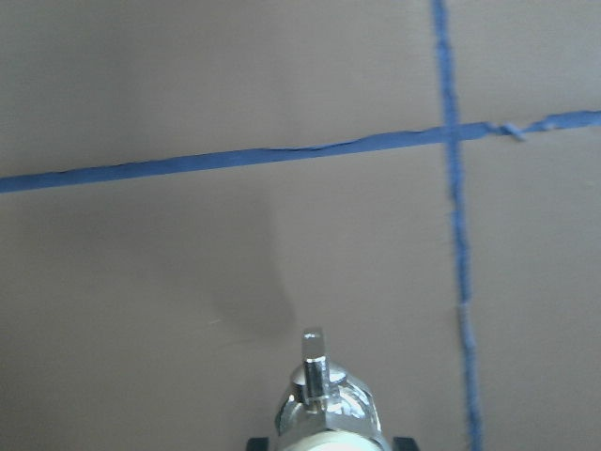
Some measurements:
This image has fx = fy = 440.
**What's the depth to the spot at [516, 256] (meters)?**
Approximately 0.268 m

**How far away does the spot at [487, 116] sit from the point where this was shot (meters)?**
Approximately 0.269 m

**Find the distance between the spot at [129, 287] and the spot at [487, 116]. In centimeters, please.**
Approximately 24.7 cm

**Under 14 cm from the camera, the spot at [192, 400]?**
No

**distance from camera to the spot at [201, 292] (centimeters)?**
Approximately 27.4 cm

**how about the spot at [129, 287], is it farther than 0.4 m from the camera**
No

